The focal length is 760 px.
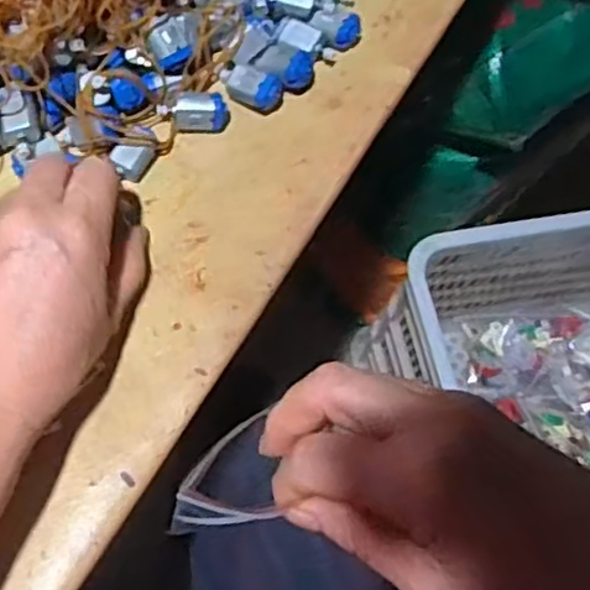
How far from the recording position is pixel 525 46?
2.100 feet

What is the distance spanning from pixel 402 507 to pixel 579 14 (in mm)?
464

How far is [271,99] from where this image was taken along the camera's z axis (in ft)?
1.303

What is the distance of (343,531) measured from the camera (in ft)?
0.987

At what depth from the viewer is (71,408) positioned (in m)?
0.344

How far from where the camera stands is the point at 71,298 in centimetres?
30.1

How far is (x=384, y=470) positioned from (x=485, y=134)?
0.487 metres

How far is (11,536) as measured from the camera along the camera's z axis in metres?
0.321

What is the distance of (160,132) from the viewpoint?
40.0cm

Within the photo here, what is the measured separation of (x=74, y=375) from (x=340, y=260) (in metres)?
0.776

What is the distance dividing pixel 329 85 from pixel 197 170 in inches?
3.46

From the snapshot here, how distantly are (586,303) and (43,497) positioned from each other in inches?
37.81

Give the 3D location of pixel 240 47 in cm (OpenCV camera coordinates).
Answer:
(-3.1, -13.4, 40.3)

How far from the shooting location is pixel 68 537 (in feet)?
1.076

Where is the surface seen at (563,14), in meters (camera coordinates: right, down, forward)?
(0.196, -0.215, 0.616)

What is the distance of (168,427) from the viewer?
0.350m

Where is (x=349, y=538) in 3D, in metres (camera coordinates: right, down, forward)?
(0.017, 0.089, 0.301)
